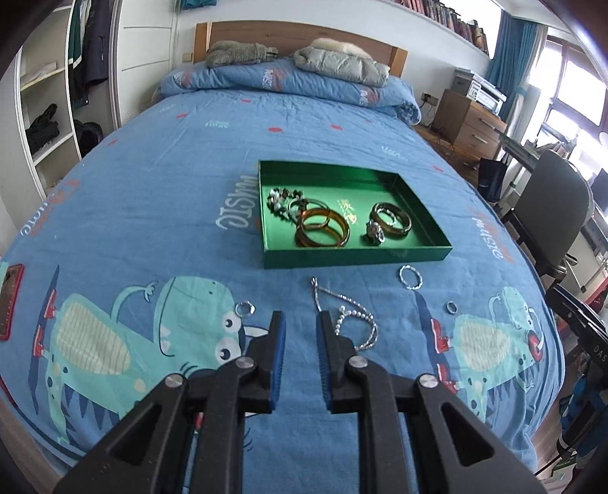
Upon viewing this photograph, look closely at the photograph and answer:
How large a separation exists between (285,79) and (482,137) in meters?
1.560

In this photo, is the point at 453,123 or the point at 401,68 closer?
the point at 401,68

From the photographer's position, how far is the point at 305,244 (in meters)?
0.307

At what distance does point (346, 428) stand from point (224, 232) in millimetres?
281

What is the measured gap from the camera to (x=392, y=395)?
0.196 feet

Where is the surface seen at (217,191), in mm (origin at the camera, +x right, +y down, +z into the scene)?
(-141, -108, 365)

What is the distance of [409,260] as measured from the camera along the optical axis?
323 mm

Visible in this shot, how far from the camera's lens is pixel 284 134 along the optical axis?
0.589 meters

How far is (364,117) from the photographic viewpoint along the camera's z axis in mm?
954

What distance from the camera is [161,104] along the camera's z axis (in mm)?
794

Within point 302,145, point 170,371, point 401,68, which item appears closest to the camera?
point 170,371

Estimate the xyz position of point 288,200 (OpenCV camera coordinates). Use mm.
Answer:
(-21, -92, 376)

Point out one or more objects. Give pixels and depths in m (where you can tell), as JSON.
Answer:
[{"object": "silver chain necklace", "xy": [374, 329]}, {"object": "phone", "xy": [10, 300]}, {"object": "folded jacket", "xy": [338, 65], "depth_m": 0.940}, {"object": "small ring", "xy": [451, 307]}, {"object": "clear stone", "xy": [244, 309]}, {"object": "chair", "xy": [551, 213]}]

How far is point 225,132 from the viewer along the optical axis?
553 mm

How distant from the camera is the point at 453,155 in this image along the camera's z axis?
4.599 ft

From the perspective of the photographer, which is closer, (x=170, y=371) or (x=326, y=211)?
(x=170, y=371)

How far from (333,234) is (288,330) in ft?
0.526

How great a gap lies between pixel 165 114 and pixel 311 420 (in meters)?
1.008
